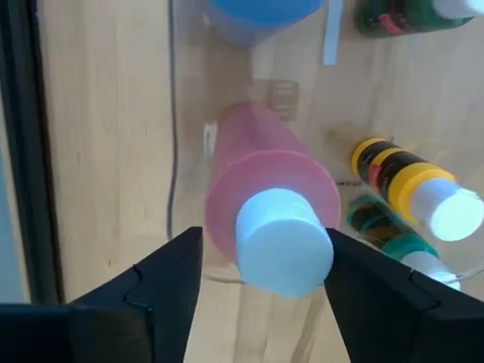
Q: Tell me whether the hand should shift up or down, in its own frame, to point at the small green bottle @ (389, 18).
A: In the gripper frame, the vertical direction toward the small green bottle @ (389, 18) is up.
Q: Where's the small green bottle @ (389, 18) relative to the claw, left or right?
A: Confirmed: right.
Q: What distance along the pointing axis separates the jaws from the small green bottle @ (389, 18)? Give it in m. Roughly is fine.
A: Looks like 0.10 m.
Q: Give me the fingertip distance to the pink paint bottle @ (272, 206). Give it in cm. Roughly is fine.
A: The fingertips are 2 cm from the pink paint bottle @ (272, 206).
